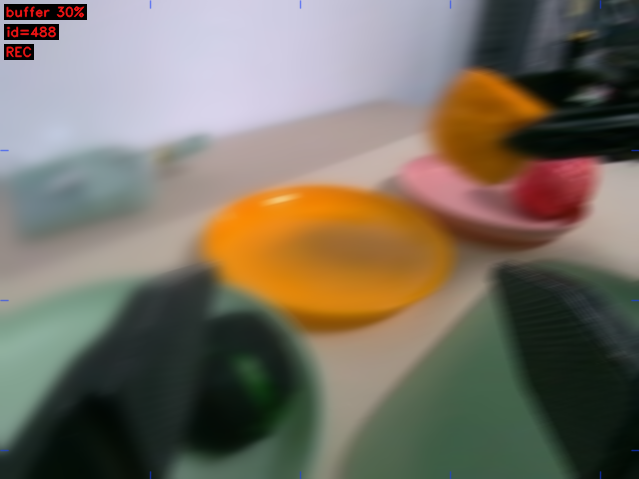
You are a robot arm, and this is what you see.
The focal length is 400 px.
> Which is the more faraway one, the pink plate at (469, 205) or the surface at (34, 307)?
the pink plate at (469, 205)
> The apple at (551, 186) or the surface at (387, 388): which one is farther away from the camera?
the apple at (551, 186)
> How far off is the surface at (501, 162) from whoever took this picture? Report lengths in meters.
0.232 metres
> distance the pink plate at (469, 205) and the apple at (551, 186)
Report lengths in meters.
0.080 metres
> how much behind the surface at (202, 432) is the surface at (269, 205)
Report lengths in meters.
0.213 metres
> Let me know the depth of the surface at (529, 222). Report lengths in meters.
0.395 metres
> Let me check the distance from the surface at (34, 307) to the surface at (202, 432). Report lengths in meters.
0.141 metres
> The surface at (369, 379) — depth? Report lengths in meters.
0.221 metres
